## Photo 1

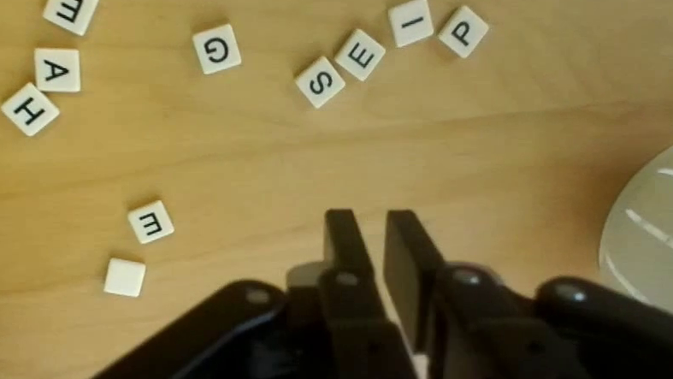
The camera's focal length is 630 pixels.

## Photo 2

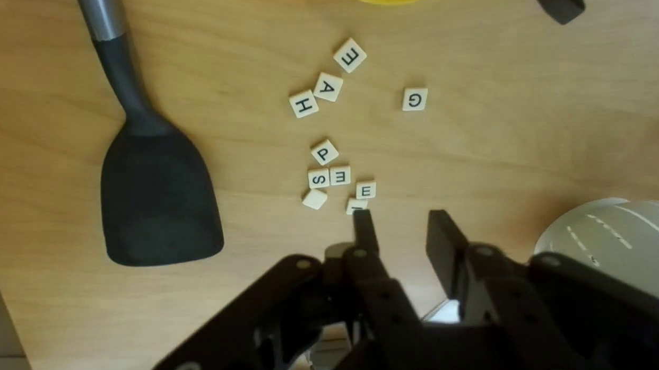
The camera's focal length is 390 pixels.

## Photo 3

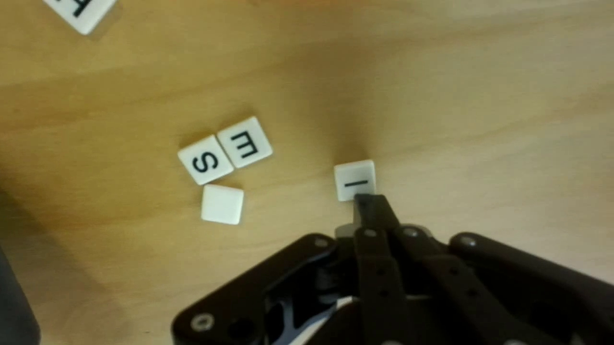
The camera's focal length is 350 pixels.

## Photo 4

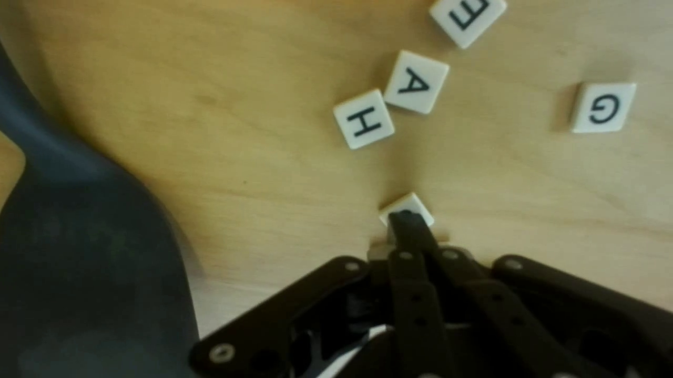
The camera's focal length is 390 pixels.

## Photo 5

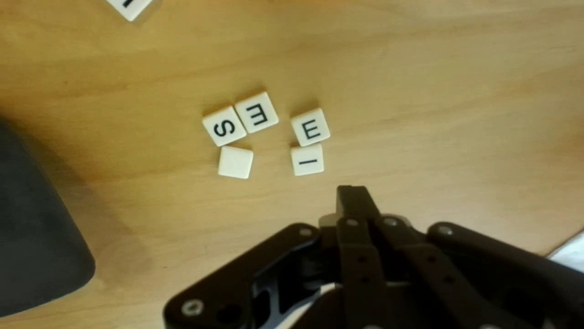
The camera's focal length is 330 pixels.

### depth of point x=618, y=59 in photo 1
about 34.1 centimeters

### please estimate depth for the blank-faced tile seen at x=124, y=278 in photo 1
about 31.6 centimeters

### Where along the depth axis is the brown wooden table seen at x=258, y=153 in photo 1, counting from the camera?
about 31.2 centimeters

